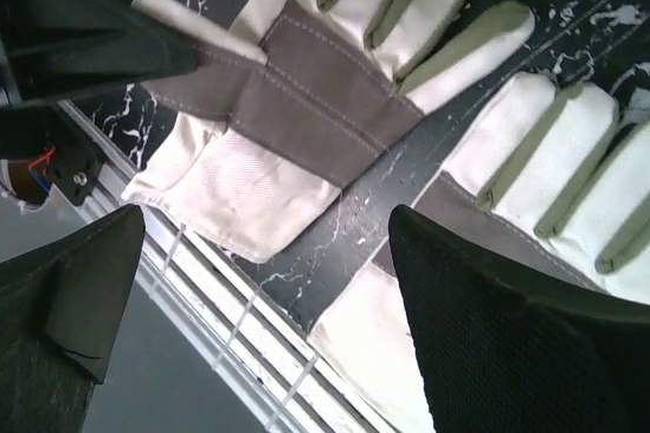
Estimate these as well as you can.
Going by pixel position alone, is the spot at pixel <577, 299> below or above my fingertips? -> Below.
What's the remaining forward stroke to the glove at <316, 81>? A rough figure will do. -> 12 centimeters.
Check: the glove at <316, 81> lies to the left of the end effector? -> no
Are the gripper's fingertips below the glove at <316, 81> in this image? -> Yes.
